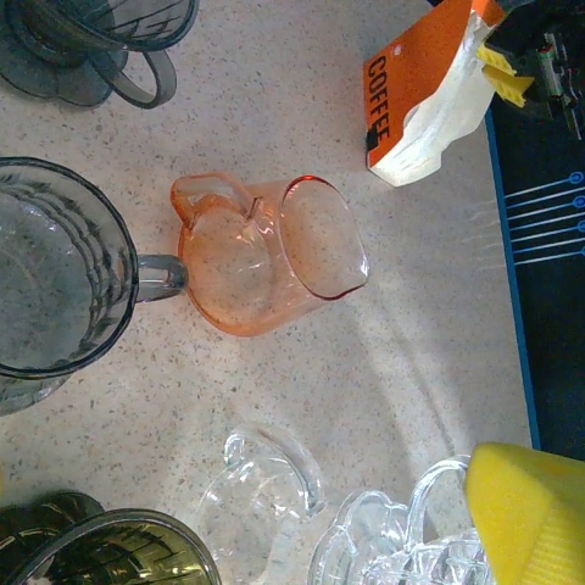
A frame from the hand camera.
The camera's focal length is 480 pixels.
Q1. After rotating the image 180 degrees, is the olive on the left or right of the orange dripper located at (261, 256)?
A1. right

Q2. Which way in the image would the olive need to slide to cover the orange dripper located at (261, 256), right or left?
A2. right

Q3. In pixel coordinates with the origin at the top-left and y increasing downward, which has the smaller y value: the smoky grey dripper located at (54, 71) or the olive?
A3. the smoky grey dripper

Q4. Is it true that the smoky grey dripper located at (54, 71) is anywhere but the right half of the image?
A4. yes

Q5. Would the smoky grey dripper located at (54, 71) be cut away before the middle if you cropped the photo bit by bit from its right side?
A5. no

